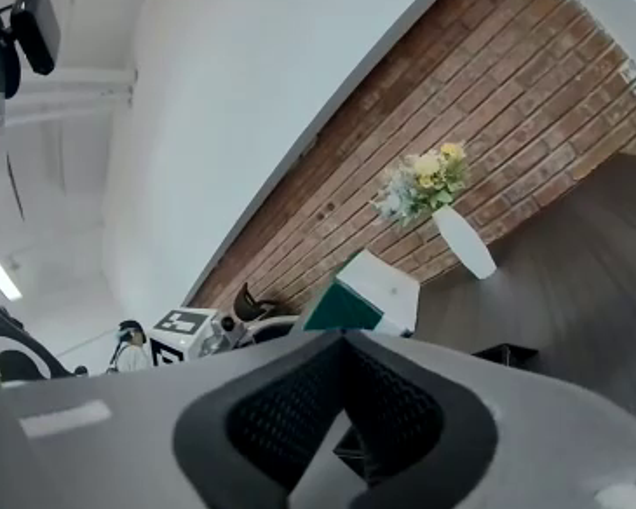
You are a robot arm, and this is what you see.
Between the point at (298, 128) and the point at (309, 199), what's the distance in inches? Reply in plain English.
That's roughly 12.2 inches.
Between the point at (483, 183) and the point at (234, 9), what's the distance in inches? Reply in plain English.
That's roughly 44.1 inches.
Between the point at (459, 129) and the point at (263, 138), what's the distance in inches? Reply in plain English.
That's roughly 26.0 inches.
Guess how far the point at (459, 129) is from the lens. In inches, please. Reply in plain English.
Looks like 24.7 inches.
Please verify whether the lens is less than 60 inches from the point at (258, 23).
yep
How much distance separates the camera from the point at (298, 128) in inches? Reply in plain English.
I'd say 31.1 inches.
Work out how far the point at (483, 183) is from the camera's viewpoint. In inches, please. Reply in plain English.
That's 25.5 inches.
